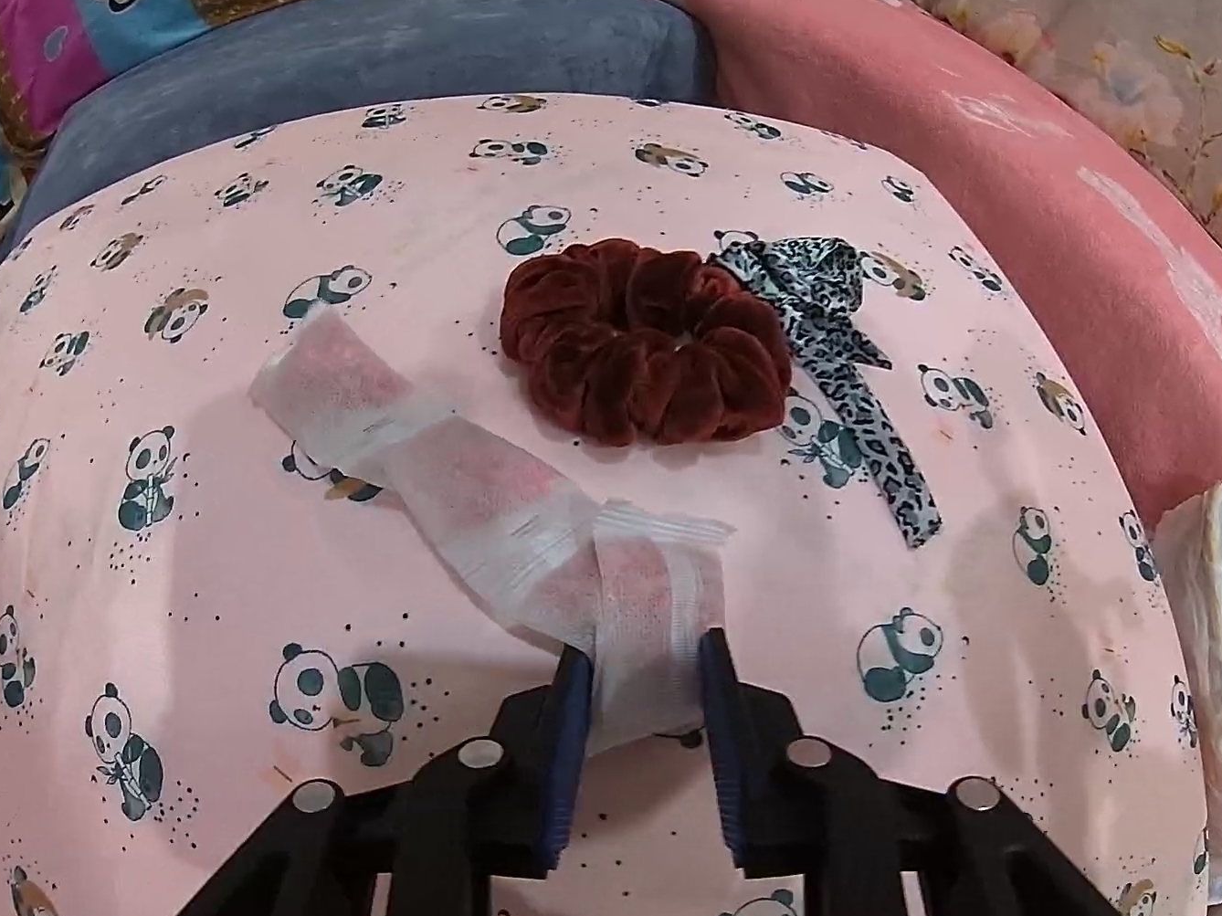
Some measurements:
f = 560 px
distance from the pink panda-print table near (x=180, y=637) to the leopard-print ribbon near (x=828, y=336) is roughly 21 cm
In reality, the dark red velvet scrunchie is 8 cm wide.
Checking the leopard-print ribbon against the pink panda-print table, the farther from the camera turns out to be the leopard-print ribbon.
